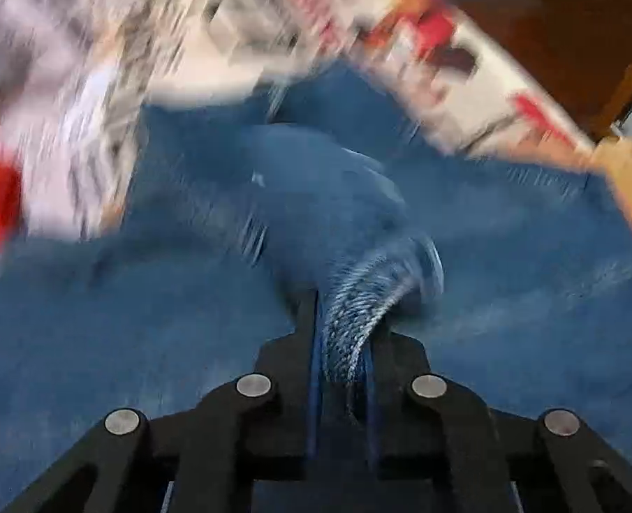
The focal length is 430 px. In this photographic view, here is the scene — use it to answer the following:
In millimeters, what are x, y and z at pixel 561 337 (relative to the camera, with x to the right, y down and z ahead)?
(151, 55, 233)

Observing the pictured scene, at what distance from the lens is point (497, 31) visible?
54.89 inches

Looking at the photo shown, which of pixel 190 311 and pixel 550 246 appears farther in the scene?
pixel 550 246

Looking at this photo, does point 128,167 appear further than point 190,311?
Yes

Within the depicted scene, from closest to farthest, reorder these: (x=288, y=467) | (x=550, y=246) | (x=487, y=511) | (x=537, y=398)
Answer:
(x=487, y=511), (x=288, y=467), (x=537, y=398), (x=550, y=246)

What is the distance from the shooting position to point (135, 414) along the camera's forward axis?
0.245ft

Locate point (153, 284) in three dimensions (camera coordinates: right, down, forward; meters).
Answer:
(-0.090, 0.017, 0.228)

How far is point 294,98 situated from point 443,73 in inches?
10.58

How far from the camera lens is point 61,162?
288mm

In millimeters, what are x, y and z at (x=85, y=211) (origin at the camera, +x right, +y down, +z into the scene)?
(-172, -29, 286)

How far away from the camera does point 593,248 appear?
0.879ft

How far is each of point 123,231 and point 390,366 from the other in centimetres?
19.4

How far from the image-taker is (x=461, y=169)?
0.999ft

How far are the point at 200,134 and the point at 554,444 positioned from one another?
9.68 inches

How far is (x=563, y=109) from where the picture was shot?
3.987 ft

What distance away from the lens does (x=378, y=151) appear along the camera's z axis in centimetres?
28.3

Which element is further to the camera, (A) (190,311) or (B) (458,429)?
(A) (190,311)

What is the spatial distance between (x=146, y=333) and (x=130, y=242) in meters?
0.054

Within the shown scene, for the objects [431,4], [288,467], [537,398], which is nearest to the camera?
[288,467]

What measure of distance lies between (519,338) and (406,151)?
0.485 feet

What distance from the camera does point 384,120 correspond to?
0.285 meters

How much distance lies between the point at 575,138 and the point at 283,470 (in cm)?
52.0

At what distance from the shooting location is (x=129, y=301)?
22.0cm
